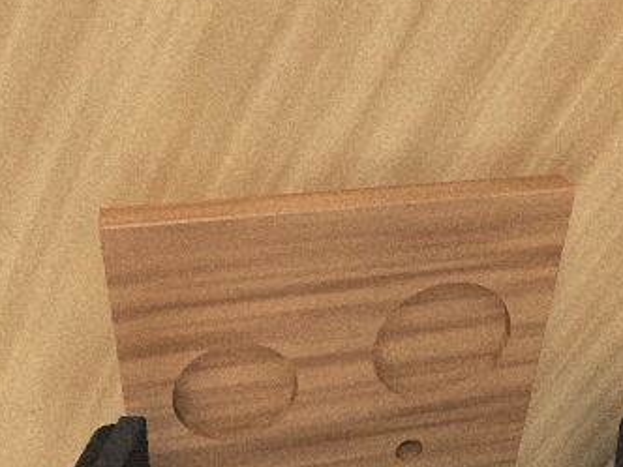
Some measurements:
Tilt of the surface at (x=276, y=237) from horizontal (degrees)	0°
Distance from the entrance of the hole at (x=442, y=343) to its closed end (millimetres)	3 millimetres
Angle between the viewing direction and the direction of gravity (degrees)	31°
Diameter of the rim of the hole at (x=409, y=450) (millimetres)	8 millimetres
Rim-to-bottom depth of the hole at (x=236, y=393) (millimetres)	4 millimetres
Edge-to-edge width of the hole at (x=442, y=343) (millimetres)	37 millimetres
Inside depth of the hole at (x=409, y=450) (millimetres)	6 millimetres
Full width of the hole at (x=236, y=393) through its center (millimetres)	30 millimetres
